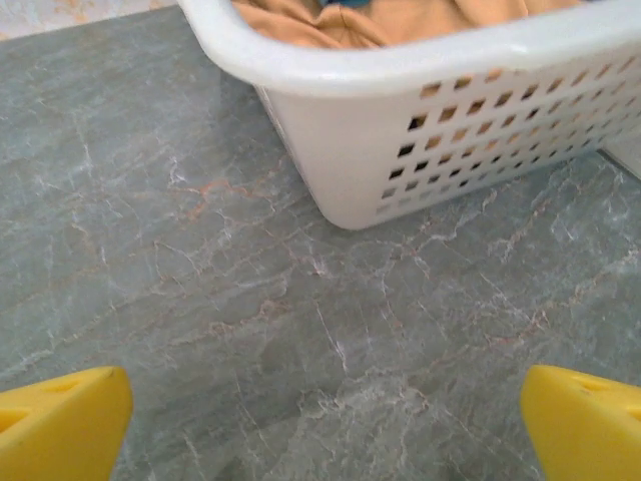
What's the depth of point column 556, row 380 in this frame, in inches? 3.2in.
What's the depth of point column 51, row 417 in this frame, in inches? 2.7in.
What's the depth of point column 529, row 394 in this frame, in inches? 3.6in.
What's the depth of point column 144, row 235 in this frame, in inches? 7.7in.
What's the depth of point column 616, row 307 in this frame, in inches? 6.3in.
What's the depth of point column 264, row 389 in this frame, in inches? 5.8in.
